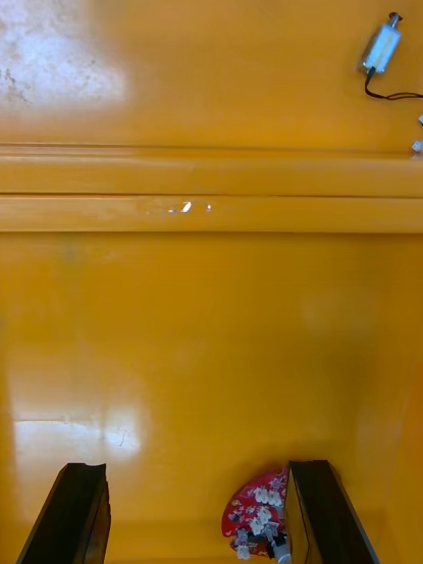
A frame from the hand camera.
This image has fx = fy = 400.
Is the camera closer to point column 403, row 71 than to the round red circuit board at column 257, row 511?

yes

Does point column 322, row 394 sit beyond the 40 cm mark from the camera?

no

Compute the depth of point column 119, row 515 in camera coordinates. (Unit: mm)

292 mm

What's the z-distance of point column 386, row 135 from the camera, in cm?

22.5 cm

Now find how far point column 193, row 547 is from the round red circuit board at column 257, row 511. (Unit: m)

0.067 m

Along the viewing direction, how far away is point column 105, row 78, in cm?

20.8 cm

